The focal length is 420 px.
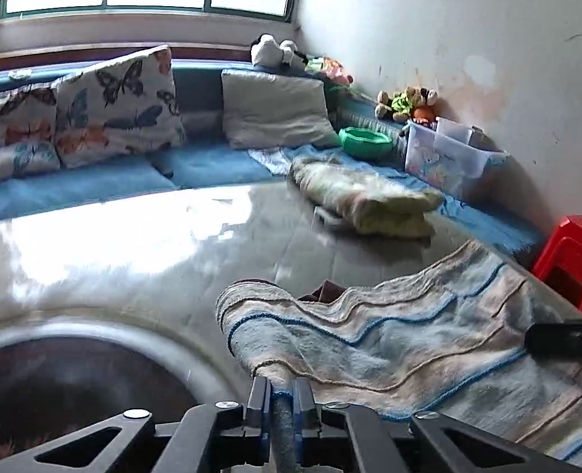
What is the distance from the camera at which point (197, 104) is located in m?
1.897

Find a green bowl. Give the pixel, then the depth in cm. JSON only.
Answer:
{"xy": [365, 141], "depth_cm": 188.0}

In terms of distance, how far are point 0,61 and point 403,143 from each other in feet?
6.662

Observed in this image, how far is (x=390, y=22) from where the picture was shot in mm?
2107

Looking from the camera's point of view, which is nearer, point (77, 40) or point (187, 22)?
point (77, 40)

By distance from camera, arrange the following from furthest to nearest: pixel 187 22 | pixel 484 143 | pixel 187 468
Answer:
1. pixel 187 22
2. pixel 484 143
3. pixel 187 468

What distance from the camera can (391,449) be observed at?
77 millimetres

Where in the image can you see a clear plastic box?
[451, 157]

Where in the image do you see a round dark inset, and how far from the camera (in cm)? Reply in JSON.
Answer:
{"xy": [49, 414], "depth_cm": 22.3}

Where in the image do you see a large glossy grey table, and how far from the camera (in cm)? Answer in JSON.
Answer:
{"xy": [83, 257], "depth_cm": 38.4}

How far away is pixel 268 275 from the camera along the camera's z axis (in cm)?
40.9

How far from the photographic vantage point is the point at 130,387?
25.8cm

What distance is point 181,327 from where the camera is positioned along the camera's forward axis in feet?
1.046

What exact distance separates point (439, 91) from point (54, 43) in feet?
6.981

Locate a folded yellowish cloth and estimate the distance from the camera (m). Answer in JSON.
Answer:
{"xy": [368, 202], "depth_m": 0.508}

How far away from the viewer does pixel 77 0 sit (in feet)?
6.586

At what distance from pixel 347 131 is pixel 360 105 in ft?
0.975

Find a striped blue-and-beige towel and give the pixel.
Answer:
(418, 347)

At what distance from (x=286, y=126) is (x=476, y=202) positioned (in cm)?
96.1

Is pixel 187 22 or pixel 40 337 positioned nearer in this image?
pixel 40 337

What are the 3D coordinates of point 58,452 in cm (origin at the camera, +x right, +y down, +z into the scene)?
(-4.9, 4.4, 6.8)

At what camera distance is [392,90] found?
86.40 inches

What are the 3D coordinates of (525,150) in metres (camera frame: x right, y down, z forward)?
(1.034, -0.409, 1.603)
